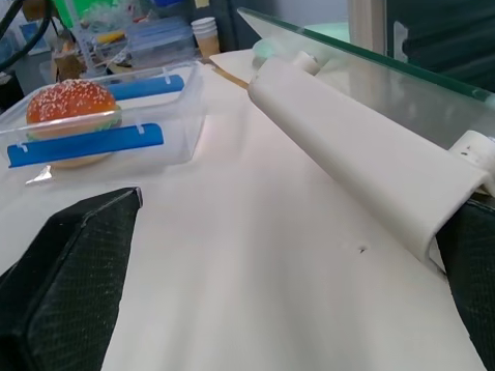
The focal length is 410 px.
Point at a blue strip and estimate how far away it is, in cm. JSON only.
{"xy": [122, 138], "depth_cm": 37.2}
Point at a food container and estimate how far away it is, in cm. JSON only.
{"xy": [157, 120], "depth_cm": 37.5}
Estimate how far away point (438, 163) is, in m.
0.090
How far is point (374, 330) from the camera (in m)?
0.208
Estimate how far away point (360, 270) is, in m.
0.243
